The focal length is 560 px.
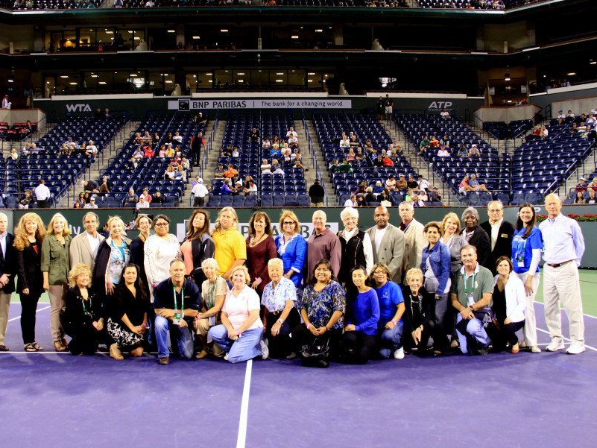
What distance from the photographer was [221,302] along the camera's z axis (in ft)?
25.0

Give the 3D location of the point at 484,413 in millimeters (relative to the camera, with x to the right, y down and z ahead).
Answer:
(1737, 1778, 5363)

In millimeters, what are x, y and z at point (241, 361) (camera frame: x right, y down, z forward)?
(-761, 1827, 7392)

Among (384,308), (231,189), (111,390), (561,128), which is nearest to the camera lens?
(111,390)

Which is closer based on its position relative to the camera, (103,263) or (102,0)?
(103,263)

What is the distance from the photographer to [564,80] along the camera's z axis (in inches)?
1463

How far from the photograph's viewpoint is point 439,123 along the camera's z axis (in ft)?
109

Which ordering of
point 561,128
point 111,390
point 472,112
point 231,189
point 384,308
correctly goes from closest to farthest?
point 111,390 < point 384,308 < point 231,189 < point 561,128 < point 472,112

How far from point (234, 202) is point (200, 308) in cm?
1287

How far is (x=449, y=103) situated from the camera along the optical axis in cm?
3645

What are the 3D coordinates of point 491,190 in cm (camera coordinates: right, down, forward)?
(804, -139, 2401)

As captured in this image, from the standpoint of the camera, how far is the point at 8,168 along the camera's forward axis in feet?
84.1

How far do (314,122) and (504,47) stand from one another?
14.0 metres

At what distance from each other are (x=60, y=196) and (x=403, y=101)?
22195 mm

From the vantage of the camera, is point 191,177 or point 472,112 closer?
point 191,177

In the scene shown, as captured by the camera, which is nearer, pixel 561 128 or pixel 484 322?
pixel 484 322

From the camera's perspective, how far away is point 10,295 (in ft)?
26.5

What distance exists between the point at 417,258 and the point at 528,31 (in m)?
34.4

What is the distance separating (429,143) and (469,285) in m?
22.1

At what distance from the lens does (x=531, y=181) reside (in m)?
24.5

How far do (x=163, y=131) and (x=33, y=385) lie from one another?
2594cm

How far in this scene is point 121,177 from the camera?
24.1 meters

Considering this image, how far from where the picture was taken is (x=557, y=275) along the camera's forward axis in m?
7.93
